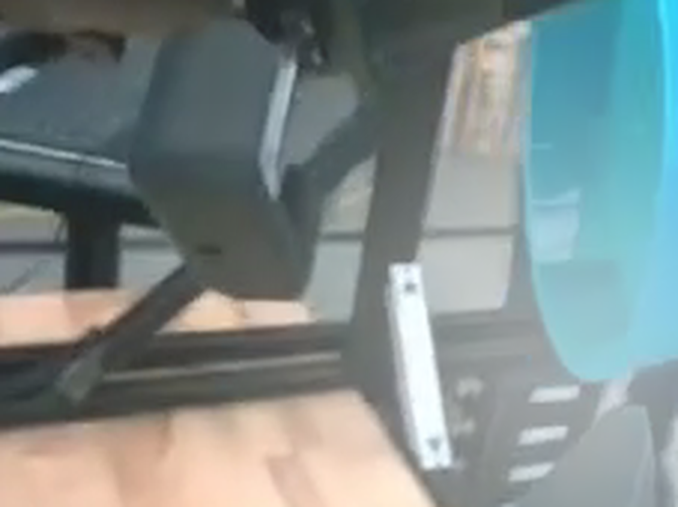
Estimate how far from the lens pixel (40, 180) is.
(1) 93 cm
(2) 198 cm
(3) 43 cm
1
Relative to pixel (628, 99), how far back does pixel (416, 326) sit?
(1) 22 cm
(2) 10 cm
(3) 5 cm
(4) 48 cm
4
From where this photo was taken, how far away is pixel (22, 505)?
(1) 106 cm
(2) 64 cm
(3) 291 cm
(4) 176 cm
2
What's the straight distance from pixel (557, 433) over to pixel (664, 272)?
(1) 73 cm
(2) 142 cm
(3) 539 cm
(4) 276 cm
1
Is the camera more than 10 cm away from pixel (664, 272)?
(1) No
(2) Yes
2
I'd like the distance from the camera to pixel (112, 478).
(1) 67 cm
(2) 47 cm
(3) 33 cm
1
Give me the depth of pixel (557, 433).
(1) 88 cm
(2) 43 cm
1
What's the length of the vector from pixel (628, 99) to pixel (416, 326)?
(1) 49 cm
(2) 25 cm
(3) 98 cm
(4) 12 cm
1
